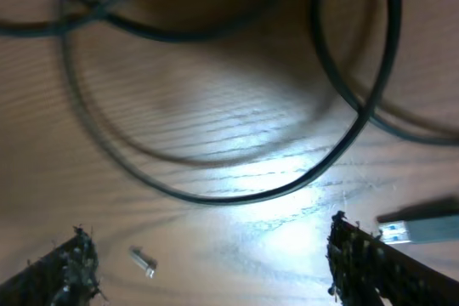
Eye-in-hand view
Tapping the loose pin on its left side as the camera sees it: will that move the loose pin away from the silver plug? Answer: no
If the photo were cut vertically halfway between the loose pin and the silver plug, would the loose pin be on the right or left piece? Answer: left
